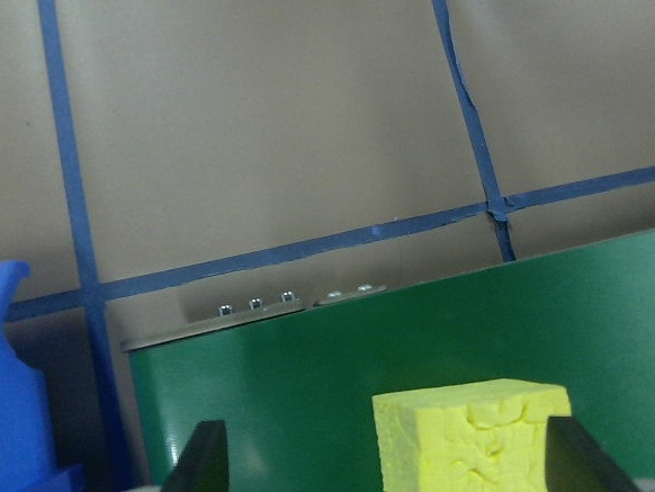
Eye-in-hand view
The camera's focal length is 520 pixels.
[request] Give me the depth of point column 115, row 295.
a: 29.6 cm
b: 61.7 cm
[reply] a
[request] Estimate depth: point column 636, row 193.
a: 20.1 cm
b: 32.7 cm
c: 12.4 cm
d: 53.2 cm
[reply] b
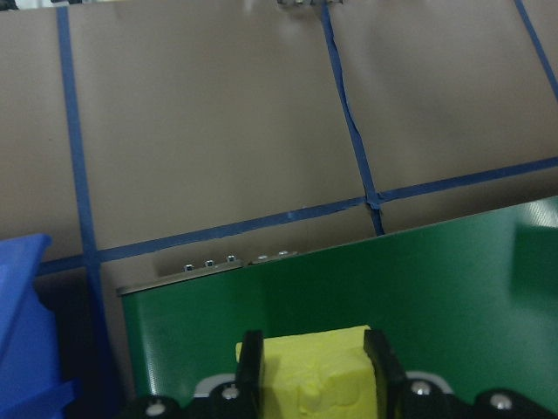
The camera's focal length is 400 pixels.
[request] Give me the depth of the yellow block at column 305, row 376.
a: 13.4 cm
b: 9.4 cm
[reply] a
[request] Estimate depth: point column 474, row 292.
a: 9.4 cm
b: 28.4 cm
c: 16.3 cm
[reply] b
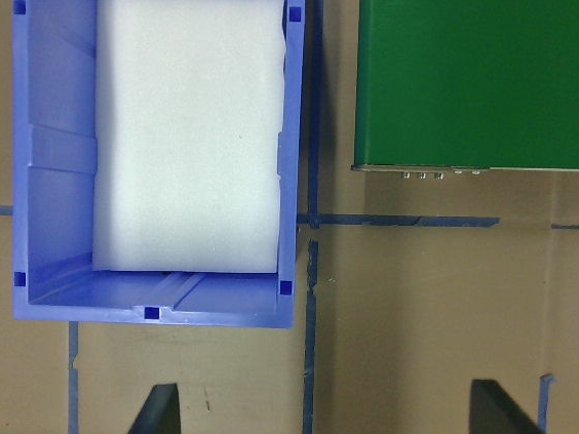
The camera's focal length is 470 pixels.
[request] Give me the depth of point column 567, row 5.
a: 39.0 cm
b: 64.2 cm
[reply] a
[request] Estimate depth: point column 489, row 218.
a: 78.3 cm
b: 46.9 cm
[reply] b
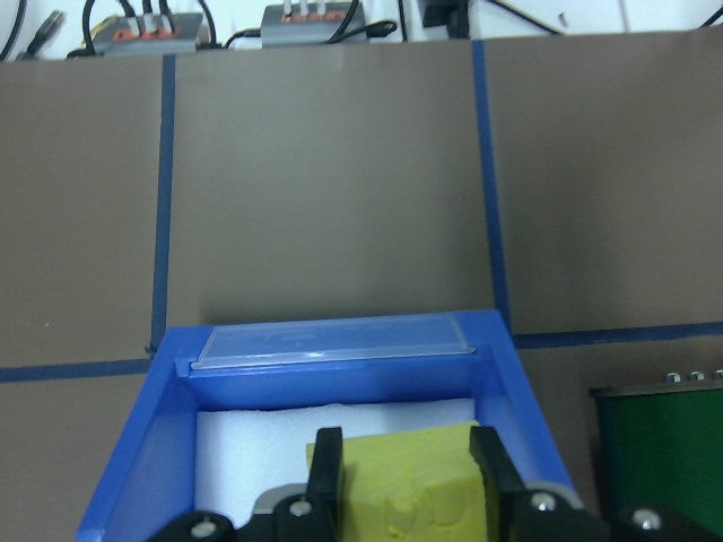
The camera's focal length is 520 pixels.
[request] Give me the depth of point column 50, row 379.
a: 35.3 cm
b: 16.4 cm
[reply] a
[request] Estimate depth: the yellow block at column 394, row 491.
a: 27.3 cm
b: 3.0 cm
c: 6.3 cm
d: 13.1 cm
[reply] d
